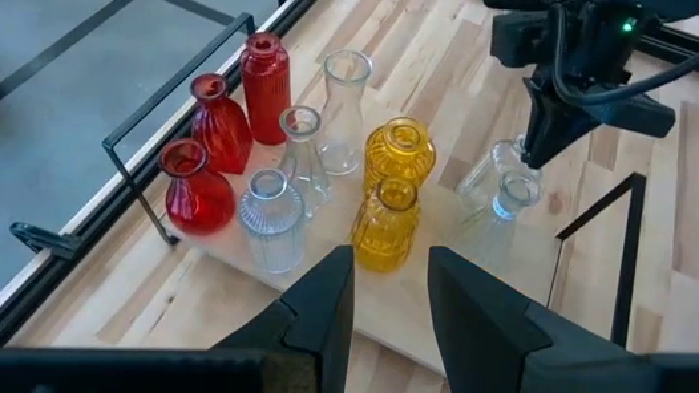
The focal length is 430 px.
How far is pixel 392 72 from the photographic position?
67.4 cm

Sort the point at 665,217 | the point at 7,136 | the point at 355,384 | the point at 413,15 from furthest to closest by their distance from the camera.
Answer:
the point at 7,136 → the point at 413,15 → the point at 665,217 → the point at 355,384

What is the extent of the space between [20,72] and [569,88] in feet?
6.902

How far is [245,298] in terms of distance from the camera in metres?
0.470

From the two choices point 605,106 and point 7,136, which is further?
point 7,136

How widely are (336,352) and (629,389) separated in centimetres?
4.4

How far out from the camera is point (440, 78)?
0.675 metres

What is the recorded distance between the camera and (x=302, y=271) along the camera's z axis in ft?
1.462

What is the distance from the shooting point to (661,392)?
37 millimetres

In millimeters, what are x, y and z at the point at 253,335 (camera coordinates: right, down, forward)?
(-14, 20, 61)

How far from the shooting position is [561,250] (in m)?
0.484

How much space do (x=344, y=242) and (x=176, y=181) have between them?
0.590 ft

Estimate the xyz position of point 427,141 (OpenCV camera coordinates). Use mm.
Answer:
(77, -54, 424)

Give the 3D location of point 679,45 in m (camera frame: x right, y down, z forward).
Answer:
(0.593, -0.271, 0.751)

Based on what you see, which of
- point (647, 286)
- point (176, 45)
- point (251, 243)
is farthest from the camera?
point (176, 45)

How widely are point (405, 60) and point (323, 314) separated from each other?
2.211 ft

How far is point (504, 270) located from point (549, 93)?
195 mm

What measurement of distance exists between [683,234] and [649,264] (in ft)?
0.265

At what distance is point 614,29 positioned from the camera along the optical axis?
30.9 centimetres

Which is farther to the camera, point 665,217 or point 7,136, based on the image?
point 7,136

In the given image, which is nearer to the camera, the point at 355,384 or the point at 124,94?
the point at 355,384

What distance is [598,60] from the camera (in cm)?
32.3

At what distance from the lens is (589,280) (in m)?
0.513
